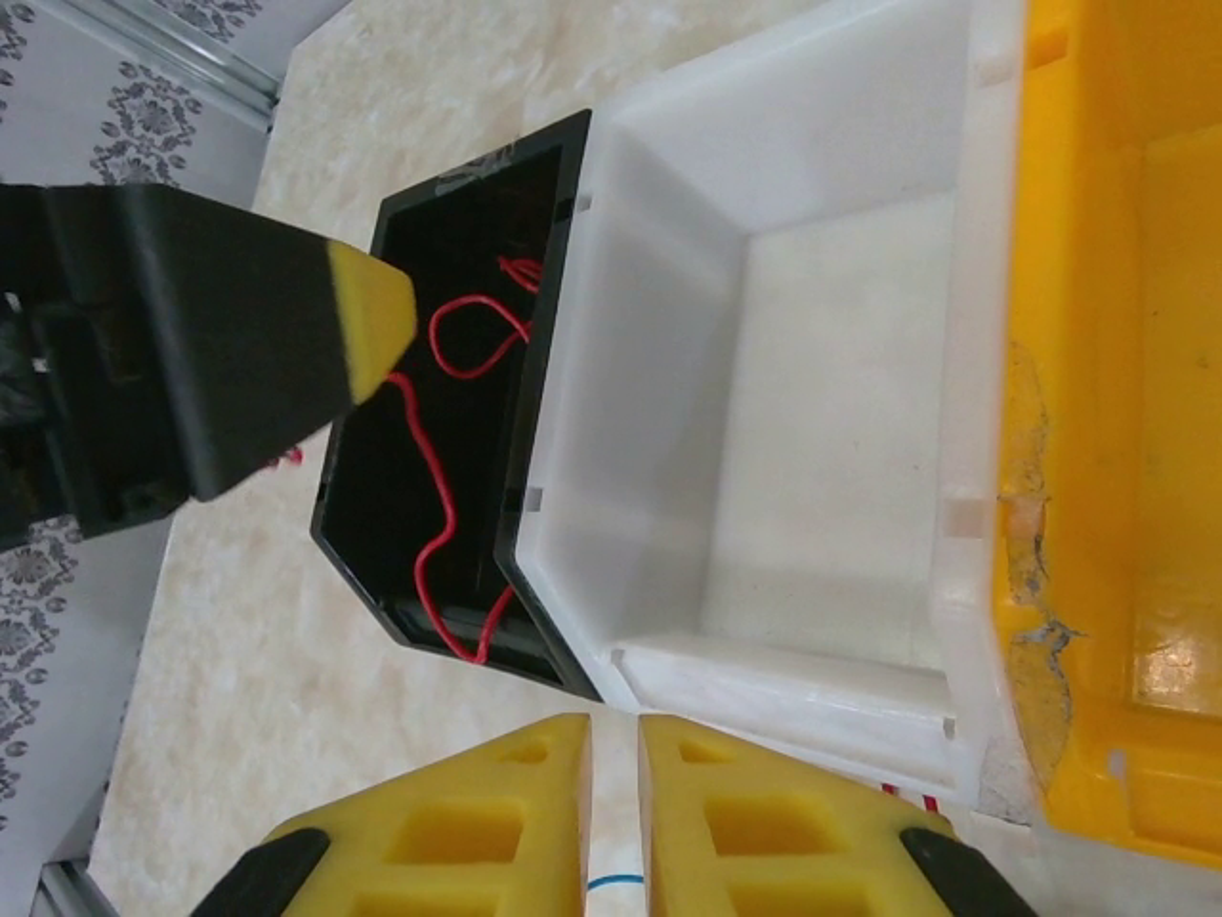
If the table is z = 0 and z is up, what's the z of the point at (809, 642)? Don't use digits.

Zero centimetres

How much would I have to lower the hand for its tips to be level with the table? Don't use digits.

Fourteen centimetres

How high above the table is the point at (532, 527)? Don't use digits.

Eight centimetres

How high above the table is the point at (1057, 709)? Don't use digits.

Six centimetres

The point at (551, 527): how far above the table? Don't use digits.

Seven centimetres

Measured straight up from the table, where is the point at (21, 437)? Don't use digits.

Nineteen centimetres

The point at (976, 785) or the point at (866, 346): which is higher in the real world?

The point at (976, 785)

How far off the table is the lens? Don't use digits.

Twenty-two centimetres

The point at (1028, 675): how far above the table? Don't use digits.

Seven centimetres

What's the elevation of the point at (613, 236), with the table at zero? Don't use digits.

Seven centimetres

